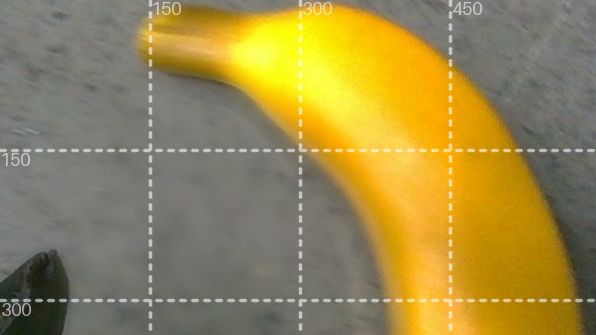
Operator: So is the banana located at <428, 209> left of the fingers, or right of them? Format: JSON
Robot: {"result": "right"}
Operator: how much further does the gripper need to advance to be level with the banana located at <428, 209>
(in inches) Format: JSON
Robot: {"result_in": 1.1}
